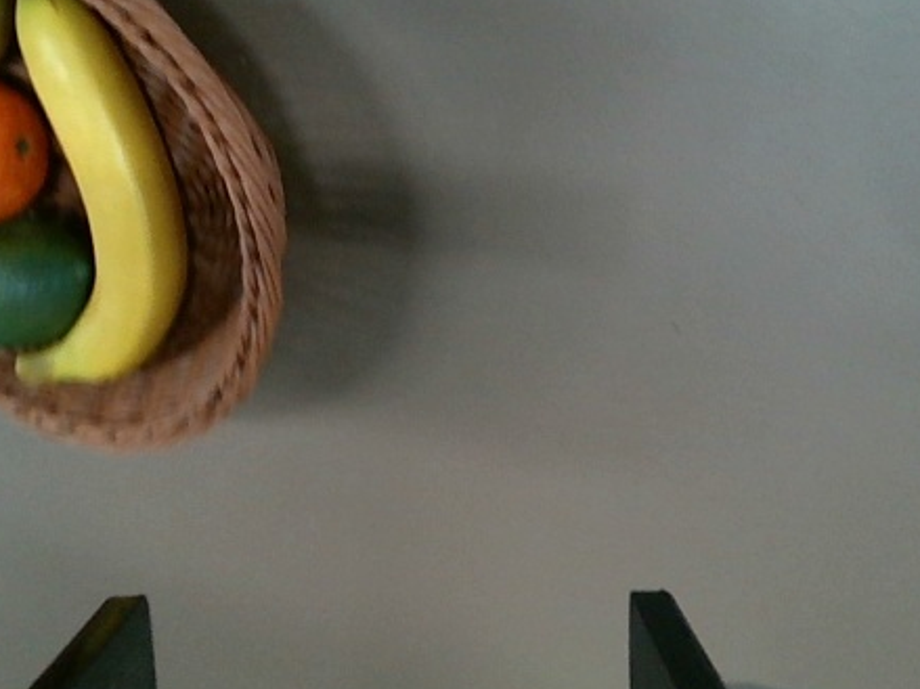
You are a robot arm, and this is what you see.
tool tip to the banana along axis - 0.19 metres
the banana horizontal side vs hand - left
